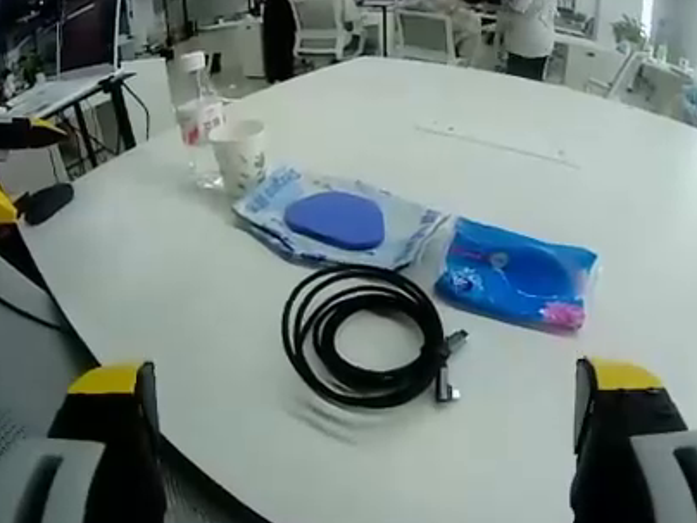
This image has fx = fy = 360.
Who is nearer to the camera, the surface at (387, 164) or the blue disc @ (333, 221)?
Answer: the blue disc @ (333, 221)
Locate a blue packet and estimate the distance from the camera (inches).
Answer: (520, 275), 11.3 inches
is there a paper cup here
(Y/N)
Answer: Y
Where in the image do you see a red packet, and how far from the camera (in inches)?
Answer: not in frame
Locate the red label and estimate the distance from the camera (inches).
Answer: (200, 116), 15.6 inches
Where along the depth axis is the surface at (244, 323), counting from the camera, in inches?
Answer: 11.4 inches
